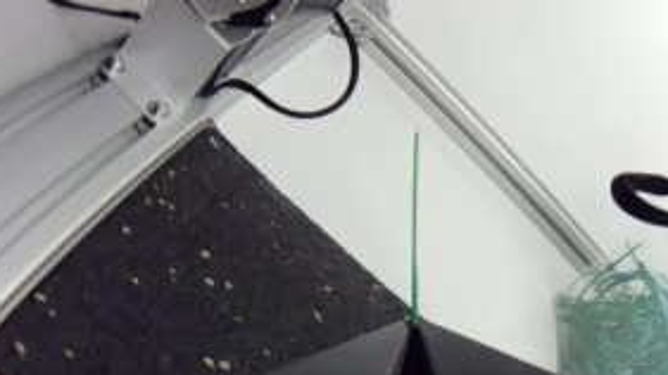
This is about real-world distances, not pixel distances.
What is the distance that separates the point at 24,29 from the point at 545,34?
58.8 cm

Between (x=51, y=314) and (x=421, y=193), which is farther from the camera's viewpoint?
(x=421, y=193)

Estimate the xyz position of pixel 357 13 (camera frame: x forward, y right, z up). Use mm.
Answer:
(639, 25, 214)

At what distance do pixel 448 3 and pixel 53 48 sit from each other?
49.4cm

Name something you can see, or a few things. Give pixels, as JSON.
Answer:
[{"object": "transparent bin", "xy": [633, 326]}]

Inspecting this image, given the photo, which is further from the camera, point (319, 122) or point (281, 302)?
point (319, 122)

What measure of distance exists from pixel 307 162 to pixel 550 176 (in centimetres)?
43.2

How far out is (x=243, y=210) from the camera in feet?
1.134

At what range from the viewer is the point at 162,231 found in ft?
0.961

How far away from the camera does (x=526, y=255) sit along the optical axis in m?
0.637

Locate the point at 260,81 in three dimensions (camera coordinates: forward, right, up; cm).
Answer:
(46.3, -6.5, 9.1)

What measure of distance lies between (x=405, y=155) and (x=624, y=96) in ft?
1.073

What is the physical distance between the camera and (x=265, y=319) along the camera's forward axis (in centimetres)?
30.4

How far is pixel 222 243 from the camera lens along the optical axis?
1.041 feet

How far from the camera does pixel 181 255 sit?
29.2cm

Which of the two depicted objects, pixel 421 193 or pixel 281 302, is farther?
pixel 421 193

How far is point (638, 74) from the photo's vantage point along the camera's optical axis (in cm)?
62.1

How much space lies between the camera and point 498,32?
654 mm
